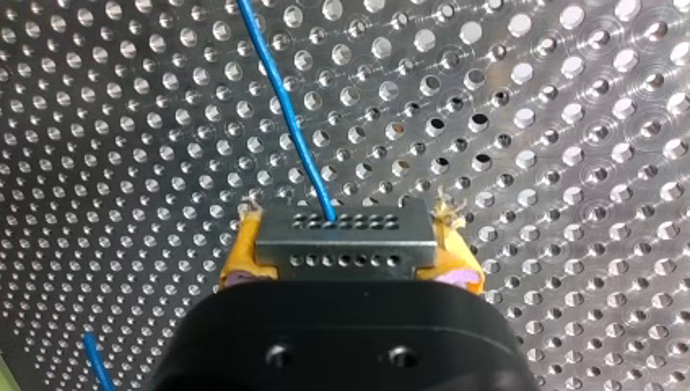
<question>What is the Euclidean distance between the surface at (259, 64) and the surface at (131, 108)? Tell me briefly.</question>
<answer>Just about 9.0 cm.</answer>
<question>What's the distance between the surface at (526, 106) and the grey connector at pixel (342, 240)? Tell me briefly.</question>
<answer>They're about 14.1 cm apart.</answer>
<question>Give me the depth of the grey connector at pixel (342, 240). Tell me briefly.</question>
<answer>Around 11.6 cm.</answer>
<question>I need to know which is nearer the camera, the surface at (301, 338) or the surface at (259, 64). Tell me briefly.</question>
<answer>The surface at (301, 338) sits closer.</answer>
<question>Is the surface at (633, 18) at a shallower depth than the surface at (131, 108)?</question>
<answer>yes</answer>
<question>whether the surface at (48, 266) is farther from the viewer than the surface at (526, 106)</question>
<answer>yes</answer>
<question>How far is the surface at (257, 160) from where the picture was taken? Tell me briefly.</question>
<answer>I'd estimate 27.3 cm.</answer>
